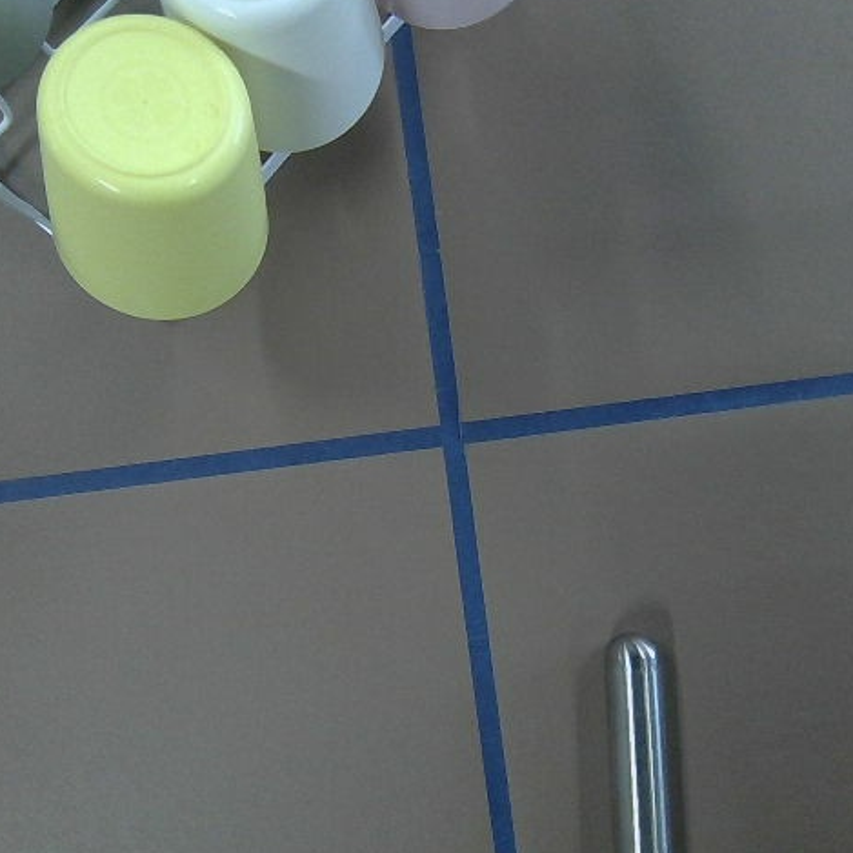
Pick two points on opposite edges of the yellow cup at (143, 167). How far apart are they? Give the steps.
Real span: about 6.0 cm
Edge pixels: (47, 182), (257, 151)
Apparent span = sqrt((257 - 47)^2 + (182 - 151)^2) = 212 px
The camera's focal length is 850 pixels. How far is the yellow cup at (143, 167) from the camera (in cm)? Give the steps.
Distance from the camera = focal length * real span / apparent span = 850 * 6.0 / 212 = 24.1 cm
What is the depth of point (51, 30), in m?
0.38
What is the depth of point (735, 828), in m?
0.38
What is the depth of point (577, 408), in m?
0.38
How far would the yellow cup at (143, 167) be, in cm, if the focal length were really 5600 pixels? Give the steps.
Distance from the camera = focal length * real span / apparent span = 5600 * 6.0 / 212 = 158.5 cm
